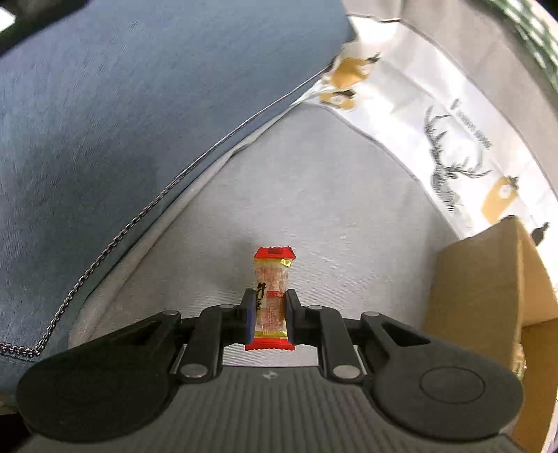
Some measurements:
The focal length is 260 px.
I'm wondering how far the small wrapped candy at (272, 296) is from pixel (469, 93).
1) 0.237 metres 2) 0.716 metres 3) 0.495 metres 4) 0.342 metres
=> 3) 0.495 metres
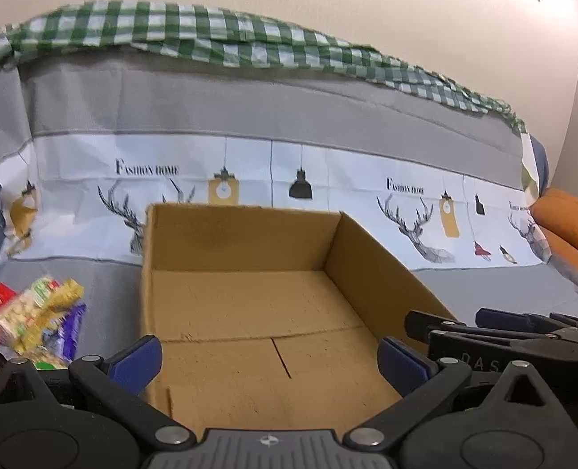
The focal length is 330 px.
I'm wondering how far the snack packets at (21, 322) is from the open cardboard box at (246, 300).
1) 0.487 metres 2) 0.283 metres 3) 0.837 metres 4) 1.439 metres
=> 2) 0.283 metres
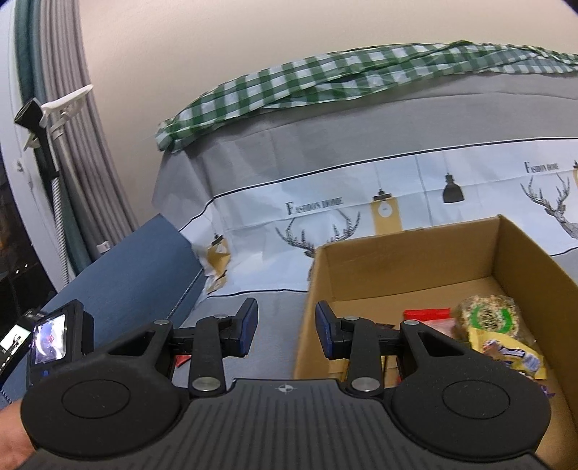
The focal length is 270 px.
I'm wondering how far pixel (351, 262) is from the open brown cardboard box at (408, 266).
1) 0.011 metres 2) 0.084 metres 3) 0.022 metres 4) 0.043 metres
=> 2) 0.084 metres
